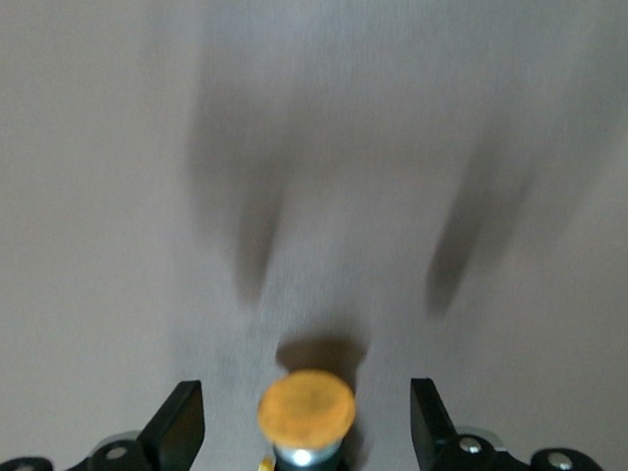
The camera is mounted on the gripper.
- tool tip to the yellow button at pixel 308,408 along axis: 1 centimeter
